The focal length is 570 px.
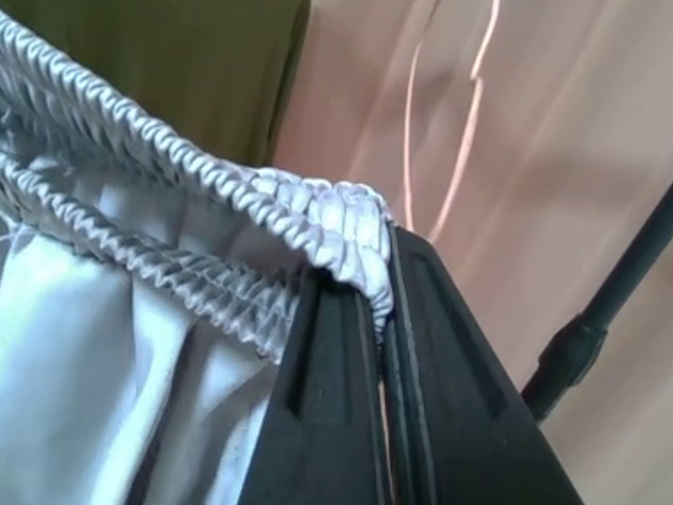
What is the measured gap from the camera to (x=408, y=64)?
0.599 metres

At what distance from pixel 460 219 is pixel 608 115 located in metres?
0.182

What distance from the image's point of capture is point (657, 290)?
61.2 cm

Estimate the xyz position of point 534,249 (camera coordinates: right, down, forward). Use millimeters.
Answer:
(220, -2, 637)

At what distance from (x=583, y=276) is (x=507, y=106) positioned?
206 millimetres

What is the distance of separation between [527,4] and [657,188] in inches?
8.74

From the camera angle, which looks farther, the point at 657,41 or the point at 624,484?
the point at 624,484

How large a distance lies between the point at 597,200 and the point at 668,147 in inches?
3.15

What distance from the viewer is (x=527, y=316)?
0.673m

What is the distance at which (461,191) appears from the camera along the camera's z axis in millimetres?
638

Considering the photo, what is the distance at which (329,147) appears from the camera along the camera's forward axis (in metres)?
0.672

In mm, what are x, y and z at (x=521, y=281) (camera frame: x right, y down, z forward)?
(213, 34, 656)

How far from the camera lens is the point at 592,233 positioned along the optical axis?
60.9cm

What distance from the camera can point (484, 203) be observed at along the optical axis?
0.632m

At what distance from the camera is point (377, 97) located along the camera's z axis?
62.4 centimetres

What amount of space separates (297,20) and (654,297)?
493mm

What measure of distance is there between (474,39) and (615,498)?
607 millimetres

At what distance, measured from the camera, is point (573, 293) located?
643 millimetres

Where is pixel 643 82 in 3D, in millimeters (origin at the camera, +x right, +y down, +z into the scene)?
(286, -158, 535)
